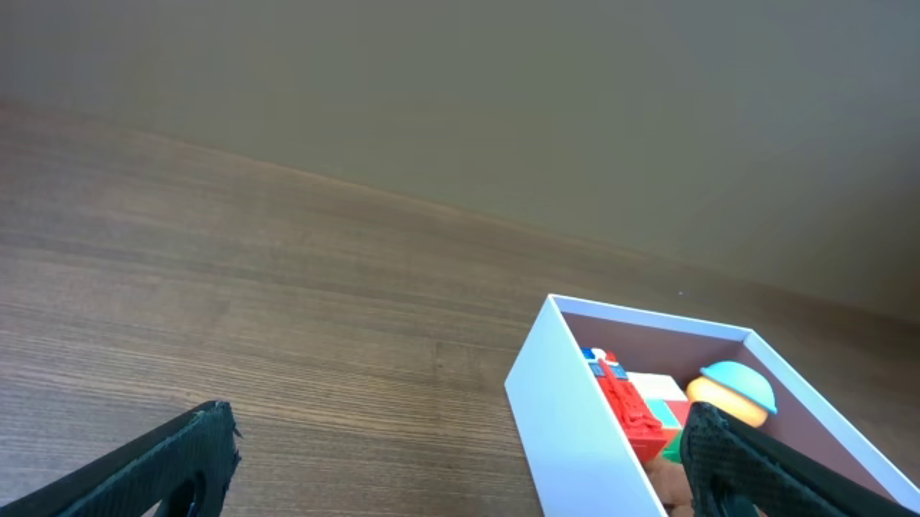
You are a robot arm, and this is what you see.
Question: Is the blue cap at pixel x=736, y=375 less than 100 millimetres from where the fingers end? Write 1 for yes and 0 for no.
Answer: 0

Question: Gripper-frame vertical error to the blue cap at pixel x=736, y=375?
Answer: 150 millimetres down

